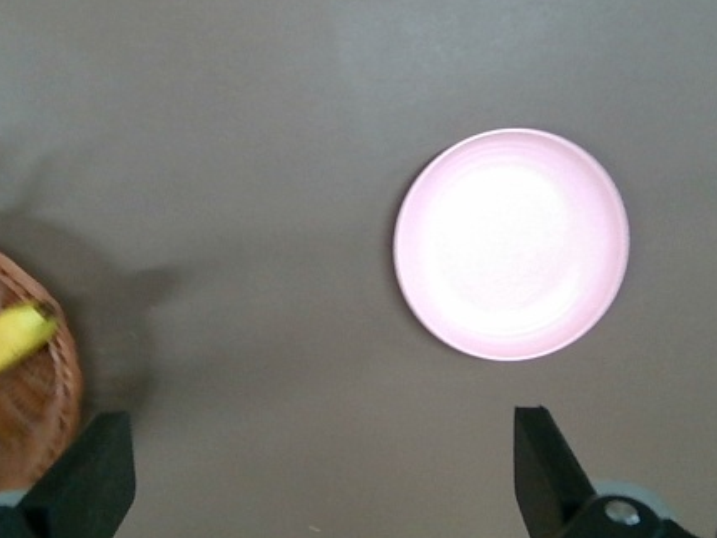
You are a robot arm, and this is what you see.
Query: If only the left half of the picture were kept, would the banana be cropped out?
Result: no
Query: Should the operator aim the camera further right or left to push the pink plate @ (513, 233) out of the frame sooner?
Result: left
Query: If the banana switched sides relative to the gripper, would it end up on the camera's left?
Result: no
